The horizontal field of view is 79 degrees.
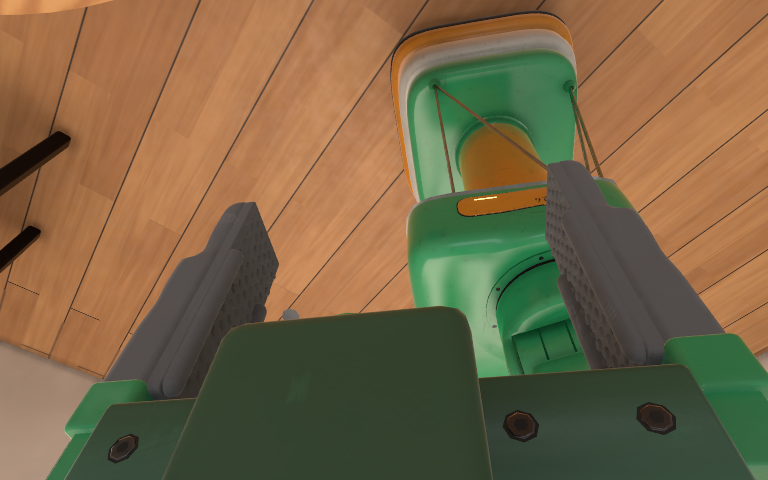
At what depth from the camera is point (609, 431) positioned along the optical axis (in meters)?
0.06

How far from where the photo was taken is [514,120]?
1.04m

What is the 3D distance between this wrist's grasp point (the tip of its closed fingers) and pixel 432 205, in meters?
0.50

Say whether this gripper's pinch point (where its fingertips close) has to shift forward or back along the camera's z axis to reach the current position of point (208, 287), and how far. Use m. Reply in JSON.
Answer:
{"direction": "back", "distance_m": 0.037}

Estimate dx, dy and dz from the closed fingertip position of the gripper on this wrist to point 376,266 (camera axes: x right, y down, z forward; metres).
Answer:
(-0.034, 0.105, 1.554)

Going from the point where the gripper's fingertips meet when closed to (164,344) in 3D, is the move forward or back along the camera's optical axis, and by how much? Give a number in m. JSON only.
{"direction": "back", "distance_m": 0.053}

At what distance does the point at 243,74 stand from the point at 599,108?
40.30 inches

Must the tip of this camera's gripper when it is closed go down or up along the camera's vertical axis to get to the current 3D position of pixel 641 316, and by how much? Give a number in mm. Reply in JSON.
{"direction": "down", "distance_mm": 22}

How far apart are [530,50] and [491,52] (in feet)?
0.28

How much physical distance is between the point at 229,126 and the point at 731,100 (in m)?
1.46

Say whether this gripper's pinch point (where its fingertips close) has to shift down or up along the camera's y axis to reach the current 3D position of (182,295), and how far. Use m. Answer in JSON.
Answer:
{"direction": "down", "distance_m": 0.022}

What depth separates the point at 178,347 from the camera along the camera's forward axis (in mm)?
104

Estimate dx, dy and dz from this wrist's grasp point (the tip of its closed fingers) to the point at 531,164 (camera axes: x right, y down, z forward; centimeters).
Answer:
(27.3, -13.5, 71.9)

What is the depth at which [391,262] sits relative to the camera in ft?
5.57

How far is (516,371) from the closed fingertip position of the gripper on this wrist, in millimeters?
417

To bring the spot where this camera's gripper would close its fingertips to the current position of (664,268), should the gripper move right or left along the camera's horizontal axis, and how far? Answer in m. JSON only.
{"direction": "right", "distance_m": 0.053}

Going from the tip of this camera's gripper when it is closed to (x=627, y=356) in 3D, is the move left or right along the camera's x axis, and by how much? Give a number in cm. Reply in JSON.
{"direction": "right", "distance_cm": 3.9}

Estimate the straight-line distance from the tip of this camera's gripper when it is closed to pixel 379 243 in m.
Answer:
1.49

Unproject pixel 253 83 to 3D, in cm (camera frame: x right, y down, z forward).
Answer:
(-37.4, -44.8, 132.8)

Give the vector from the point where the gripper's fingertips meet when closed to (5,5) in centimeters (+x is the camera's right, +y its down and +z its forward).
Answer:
(-44.8, -26.7, 38.4)
